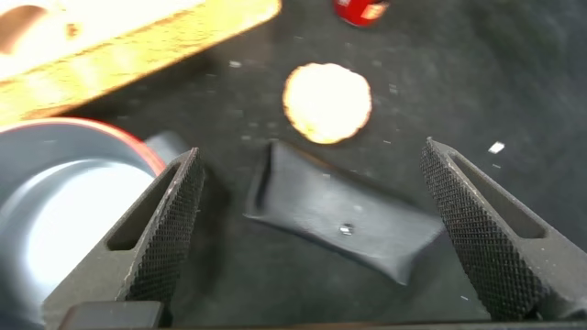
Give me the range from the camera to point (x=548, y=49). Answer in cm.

I'd say 42.0 cm.

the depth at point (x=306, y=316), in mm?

I'd say 251 mm.

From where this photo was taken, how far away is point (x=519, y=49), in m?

Its depth is about 0.405 m.

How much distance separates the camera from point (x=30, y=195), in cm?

Maybe 22.6 cm.

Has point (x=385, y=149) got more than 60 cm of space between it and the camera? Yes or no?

No

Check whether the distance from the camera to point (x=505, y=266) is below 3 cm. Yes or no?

No

